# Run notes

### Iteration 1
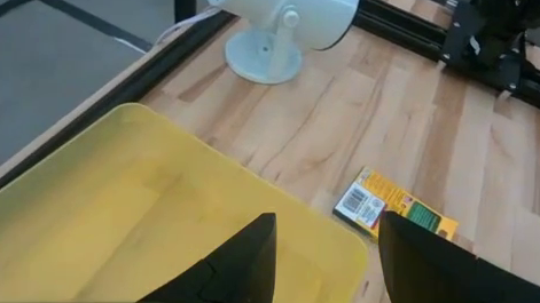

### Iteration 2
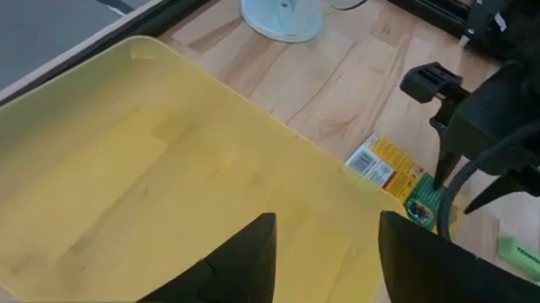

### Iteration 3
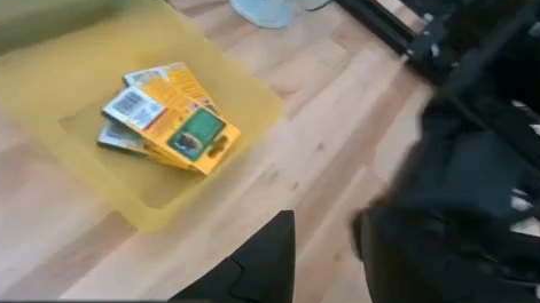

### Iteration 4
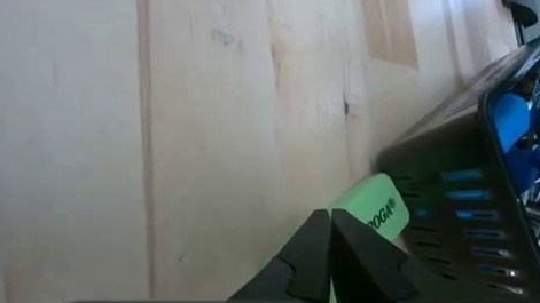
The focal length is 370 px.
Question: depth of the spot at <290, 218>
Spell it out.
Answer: Twelve centimetres

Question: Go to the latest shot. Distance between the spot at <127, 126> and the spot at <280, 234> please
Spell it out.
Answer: Five centimetres

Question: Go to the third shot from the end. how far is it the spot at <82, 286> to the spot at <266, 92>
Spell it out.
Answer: Twenty-four centimetres

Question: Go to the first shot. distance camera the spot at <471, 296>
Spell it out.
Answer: Six centimetres

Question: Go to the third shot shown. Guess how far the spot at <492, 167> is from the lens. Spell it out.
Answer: Seventeen centimetres

